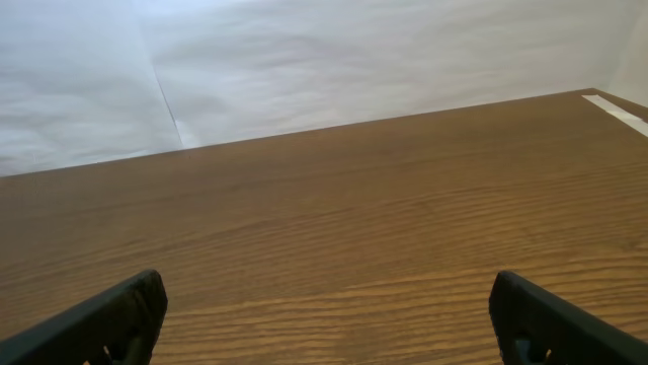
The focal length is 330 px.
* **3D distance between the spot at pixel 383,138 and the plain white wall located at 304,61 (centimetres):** 18.9
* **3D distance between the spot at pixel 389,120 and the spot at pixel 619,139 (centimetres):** 34.8
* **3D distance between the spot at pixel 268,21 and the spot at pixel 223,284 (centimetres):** 41.1
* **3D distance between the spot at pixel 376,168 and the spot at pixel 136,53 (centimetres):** 43.3
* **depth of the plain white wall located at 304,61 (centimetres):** 56.8
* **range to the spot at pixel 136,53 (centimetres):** 54.0
